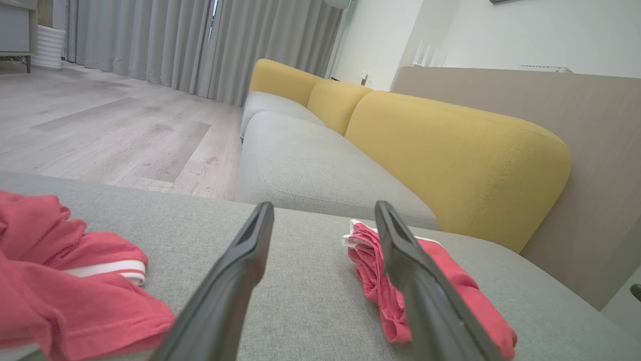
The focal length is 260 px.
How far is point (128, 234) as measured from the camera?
246 millimetres

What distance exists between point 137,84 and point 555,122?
3.411 metres

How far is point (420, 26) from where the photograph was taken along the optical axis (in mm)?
1752

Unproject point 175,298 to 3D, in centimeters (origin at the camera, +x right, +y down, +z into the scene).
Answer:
(-11.6, 9.5, 20.0)

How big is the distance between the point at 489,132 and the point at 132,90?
2.921 metres

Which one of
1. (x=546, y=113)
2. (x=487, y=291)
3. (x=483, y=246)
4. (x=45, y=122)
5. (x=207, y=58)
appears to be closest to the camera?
(x=487, y=291)

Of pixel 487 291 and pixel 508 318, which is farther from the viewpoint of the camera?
pixel 487 291

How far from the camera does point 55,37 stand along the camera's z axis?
6.958 feet

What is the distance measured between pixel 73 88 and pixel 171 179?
163.2 cm

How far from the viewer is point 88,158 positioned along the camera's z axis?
1.066m

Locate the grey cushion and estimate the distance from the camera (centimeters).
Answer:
(302,282), 26.0 centimeters

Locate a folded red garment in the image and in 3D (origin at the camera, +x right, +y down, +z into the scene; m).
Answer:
(367, 261), at (0.053, 0.091, 0.282)

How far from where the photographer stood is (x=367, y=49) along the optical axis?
7.836ft

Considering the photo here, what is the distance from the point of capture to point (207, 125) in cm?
210.8

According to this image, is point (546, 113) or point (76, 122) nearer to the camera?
point (546, 113)

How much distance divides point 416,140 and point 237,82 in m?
2.906

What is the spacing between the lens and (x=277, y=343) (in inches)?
7.57

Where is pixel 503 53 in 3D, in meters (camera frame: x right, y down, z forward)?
(0.997, -0.694, 1.376)

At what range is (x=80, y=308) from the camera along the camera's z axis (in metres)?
0.139

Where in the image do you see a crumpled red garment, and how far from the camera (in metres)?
(49, 272), 0.135 metres
